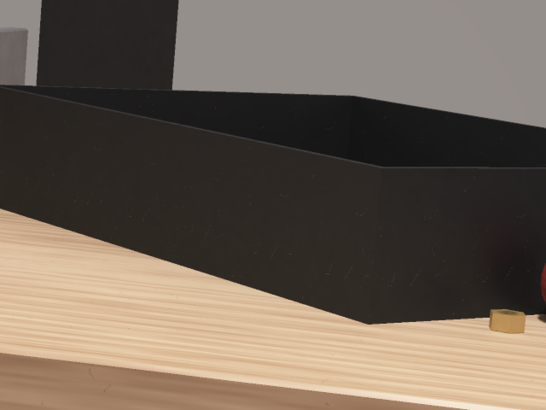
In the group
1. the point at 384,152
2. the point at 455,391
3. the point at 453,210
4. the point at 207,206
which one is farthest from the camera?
the point at 384,152

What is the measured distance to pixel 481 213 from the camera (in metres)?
0.964

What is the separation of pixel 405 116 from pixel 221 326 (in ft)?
1.627

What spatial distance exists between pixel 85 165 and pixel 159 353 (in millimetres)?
331

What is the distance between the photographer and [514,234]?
0.979m

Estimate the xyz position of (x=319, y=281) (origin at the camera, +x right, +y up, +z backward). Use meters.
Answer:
(0.023, -0.038, -0.962)

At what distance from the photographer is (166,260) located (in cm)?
107.2

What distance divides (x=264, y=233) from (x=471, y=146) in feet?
1.129

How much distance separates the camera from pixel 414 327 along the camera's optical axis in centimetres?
93.3

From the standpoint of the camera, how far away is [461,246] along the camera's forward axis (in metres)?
0.959

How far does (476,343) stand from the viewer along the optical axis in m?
0.905

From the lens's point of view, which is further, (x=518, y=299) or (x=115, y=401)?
(x=518, y=299)

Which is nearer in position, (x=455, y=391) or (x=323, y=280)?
(x=455, y=391)

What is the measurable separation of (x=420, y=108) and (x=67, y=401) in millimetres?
593

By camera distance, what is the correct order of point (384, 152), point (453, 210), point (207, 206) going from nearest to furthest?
point (453, 210)
point (207, 206)
point (384, 152)

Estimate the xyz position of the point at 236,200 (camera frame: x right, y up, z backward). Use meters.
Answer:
(-0.019, 0.002, -1.018)

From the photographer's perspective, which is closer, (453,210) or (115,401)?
(115,401)

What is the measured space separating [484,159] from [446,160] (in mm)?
38

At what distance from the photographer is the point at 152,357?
81.7 centimetres

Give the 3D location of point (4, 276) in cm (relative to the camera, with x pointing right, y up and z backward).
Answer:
(-13.5, -3.6, -98.3)

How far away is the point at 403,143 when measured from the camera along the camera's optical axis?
4.483ft

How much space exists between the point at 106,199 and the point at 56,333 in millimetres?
279

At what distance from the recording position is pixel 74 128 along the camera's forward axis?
1150 millimetres
